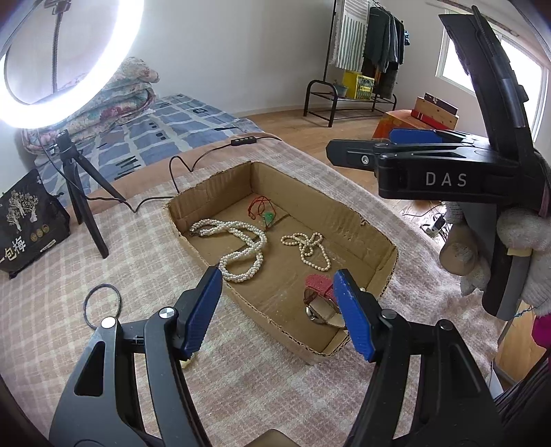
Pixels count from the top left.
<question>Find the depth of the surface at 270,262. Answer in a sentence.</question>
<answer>The surface at 270,262 has a depth from the camera of 0.269m.</answer>
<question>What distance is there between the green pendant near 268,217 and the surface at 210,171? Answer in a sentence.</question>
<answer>The distance separating the green pendant near 268,217 and the surface at 210,171 is roughly 0.185m.</answer>
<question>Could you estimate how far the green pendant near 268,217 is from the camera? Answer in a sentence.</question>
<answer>The estimated depth of the green pendant near 268,217 from the camera is 0.317m.</answer>
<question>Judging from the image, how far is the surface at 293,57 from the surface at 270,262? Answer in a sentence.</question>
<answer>The surface at 293,57 and the surface at 270,262 are 2.023m apart.</answer>
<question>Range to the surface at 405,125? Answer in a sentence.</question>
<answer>Relative to the camera, the surface at 405,125 sits at a depth of 1.225m.</answer>
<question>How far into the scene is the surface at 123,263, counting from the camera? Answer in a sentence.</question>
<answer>The estimated depth of the surface at 123,263 from the camera is 0.241m.</answer>
